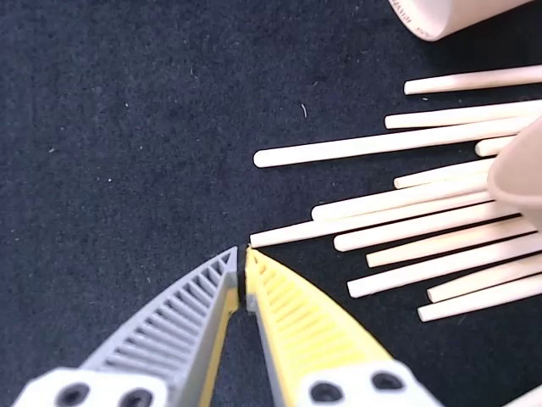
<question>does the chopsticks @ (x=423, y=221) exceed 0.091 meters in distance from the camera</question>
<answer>Yes.</answer>
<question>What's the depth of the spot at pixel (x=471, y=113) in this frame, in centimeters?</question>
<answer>13.0 centimeters.</answer>
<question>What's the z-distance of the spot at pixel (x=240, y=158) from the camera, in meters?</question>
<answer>0.136 meters.</answer>
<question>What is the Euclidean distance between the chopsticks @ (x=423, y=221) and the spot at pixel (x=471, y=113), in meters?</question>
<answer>0.040 meters.</answer>
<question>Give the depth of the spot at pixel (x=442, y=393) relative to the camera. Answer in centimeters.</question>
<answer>12.5 centimeters.</answer>
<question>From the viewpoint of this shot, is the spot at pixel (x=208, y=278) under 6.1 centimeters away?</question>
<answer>No.</answer>
